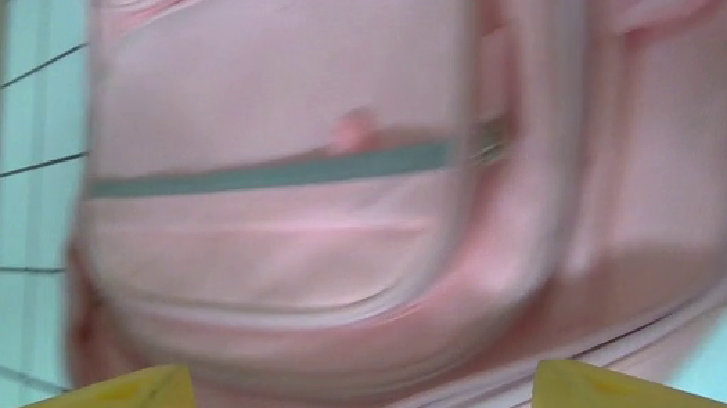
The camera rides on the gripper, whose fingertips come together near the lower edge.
the blurred backpack at 281,100 fingertip range ... 0.17m
